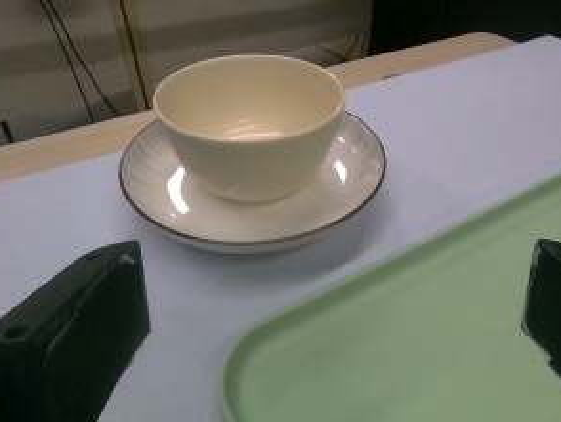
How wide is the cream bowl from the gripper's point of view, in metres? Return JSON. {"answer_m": 0.099}
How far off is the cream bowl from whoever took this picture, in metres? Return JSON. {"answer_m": 0.323}
